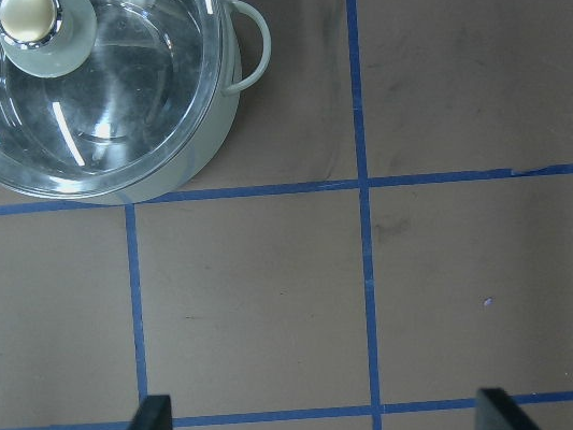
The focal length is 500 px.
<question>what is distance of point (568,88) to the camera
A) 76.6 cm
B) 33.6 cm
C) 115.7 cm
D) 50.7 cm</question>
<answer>D) 50.7 cm</answer>
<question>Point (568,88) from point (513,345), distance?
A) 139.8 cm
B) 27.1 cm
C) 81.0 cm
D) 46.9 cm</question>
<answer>B) 27.1 cm</answer>
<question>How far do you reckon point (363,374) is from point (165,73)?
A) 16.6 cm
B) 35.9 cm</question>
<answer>B) 35.9 cm</answer>
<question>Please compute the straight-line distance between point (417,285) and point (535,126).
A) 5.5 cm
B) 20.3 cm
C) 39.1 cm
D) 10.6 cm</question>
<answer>B) 20.3 cm</answer>
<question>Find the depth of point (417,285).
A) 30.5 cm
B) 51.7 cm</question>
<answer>B) 51.7 cm</answer>
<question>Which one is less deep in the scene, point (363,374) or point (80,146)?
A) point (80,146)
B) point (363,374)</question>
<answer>A) point (80,146)</answer>
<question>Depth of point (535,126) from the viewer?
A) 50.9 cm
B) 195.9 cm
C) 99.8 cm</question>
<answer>A) 50.9 cm</answer>
